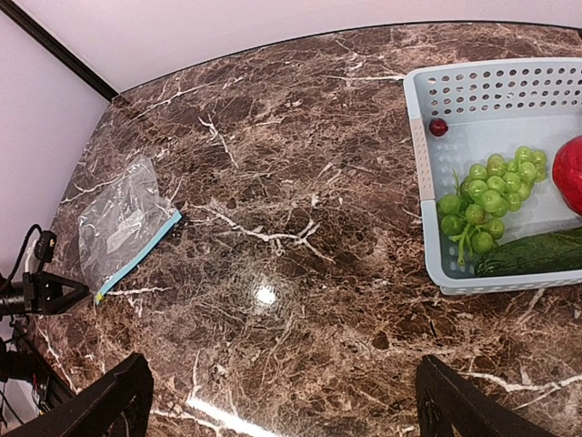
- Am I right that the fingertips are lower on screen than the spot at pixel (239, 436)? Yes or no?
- No
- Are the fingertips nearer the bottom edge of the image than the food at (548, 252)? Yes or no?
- Yes
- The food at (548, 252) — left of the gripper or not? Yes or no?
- No
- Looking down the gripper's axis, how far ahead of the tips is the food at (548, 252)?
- ~9.5 cm
